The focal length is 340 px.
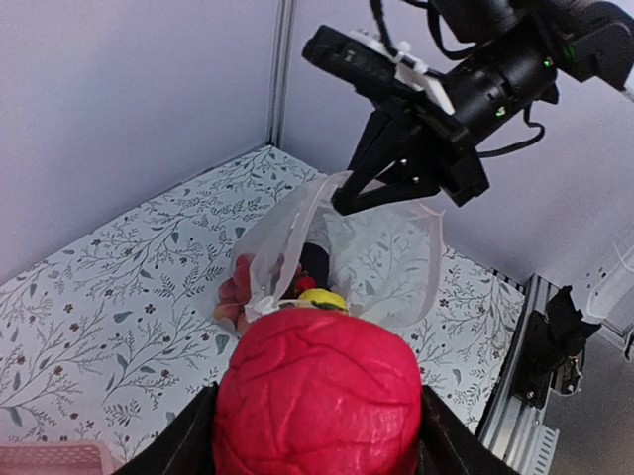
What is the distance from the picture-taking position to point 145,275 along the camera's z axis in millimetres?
499

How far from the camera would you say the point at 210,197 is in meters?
0.664

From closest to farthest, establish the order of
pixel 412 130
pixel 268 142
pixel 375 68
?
pixel 375 68, pixel 412 130, pixel 268 142

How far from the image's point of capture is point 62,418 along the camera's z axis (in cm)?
30.5

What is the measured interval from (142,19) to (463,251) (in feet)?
2.588

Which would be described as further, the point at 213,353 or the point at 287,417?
the point at 213,353

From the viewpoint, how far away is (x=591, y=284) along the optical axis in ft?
1.126

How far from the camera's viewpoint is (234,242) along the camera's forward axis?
0.579m

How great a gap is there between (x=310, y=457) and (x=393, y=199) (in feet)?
0.705

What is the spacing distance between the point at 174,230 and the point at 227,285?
0.186 m

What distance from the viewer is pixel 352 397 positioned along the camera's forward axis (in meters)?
0.068

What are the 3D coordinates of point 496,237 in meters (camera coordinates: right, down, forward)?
(0.389, 0.011, 0.648)

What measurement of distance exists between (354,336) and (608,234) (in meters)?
0.699

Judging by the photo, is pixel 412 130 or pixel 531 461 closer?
pixel 412 130

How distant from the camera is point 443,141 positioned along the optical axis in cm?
19.4

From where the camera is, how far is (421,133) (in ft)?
0.667

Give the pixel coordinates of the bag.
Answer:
(386, 257)

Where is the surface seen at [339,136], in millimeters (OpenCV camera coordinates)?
(59, -227, 770)
